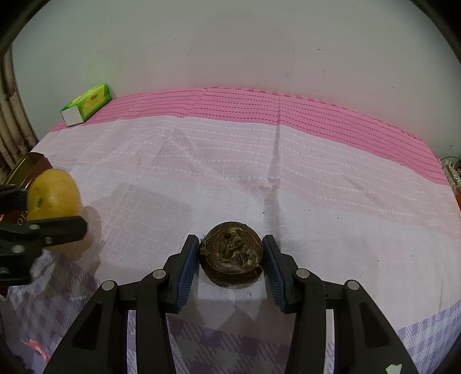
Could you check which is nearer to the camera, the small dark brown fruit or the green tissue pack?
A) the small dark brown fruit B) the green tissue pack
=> A) the small dark brown fruit
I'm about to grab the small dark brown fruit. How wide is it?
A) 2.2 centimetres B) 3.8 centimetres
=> B) 3.8 centimetres
